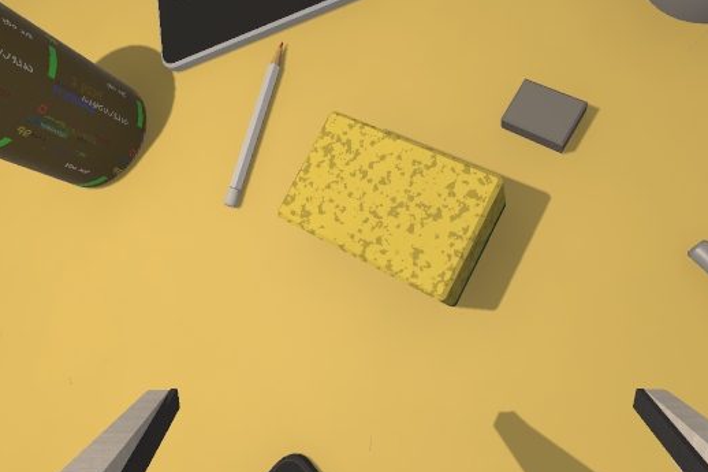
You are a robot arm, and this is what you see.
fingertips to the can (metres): 0.175 to the left; 0.060 up; 0.151 forward
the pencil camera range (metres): 0.280
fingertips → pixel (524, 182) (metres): 0.150
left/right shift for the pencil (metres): 0.074 to the left
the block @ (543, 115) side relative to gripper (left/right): right
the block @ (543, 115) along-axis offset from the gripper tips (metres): 0.135
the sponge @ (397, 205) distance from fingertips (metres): 0.108
